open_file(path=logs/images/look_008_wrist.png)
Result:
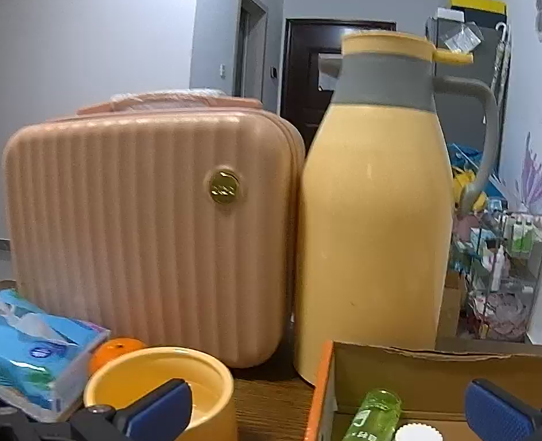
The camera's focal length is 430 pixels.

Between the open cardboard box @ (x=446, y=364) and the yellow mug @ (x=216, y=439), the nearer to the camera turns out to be the yellow mug.
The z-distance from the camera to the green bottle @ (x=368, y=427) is 267mm.
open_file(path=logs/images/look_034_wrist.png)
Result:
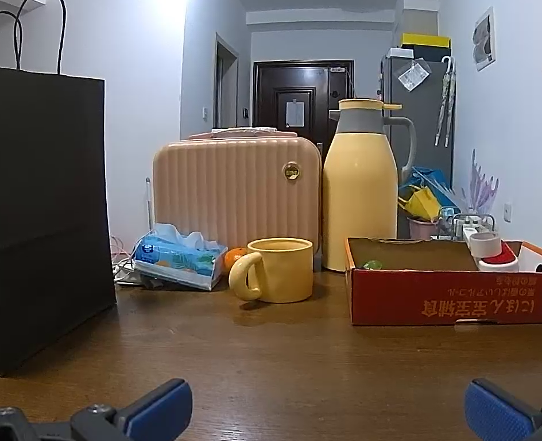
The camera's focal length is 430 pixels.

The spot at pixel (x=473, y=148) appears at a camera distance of 2580mm.
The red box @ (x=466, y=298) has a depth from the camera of 477mm.
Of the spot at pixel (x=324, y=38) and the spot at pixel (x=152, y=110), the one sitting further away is the spot at pixel (x=324, y=38).
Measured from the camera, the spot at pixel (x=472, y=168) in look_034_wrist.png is 2581mm away.
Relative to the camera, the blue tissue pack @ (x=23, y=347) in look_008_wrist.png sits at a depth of 301mm.
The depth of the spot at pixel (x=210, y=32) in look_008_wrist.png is 2724mm.
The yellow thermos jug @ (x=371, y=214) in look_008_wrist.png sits 326mm from the camera.
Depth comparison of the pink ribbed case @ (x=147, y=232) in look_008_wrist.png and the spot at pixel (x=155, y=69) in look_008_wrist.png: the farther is the spot at pixel (x=155, y=69) in look_008_wrist.png.
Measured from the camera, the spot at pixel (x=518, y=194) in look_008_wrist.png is 2124mm away.
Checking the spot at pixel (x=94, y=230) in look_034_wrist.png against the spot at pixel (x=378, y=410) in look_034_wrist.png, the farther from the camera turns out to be the spot at pixel (x=94, y=230) in look_034_wrist.png.
